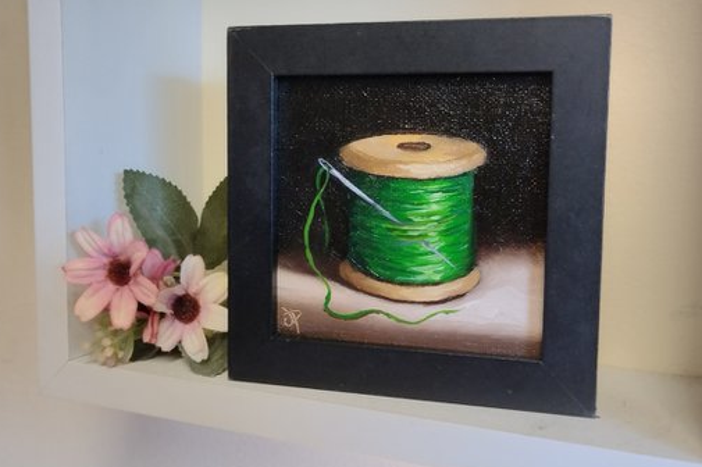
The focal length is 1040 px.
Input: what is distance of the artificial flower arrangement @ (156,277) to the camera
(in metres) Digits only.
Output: 0.400
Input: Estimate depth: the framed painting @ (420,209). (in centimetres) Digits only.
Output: 37.3
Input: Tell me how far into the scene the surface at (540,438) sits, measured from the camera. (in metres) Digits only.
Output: 0.346
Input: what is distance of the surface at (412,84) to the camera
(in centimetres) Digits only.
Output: 37.4
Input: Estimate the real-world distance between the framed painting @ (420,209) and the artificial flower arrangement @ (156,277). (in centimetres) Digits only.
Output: 10.6
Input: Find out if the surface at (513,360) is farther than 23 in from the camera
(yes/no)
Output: no
